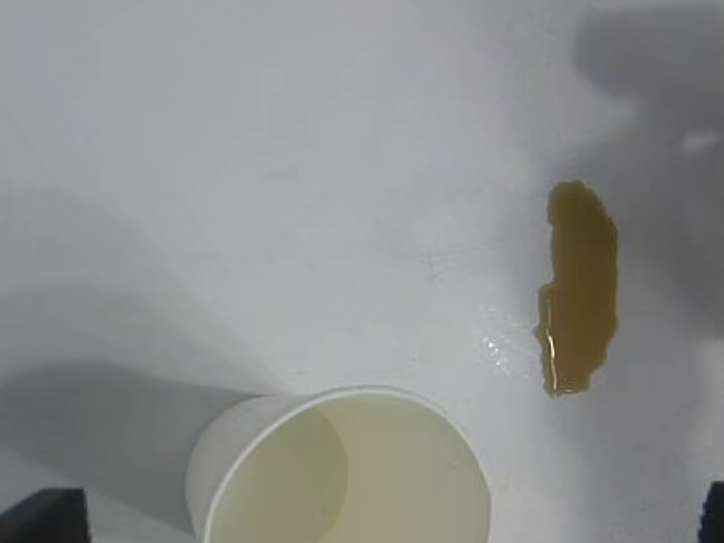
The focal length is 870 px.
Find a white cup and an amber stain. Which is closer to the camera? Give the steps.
White cup: at (338, 503), depth ≈ 27.2 cm
Amber stain: at (578, 305), depth ≈ 30.9 cm
Compare the depths: 27.2 < 30.9
Answer: white cup
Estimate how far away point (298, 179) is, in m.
0.264
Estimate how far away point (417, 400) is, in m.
0.207
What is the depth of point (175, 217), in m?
0.249
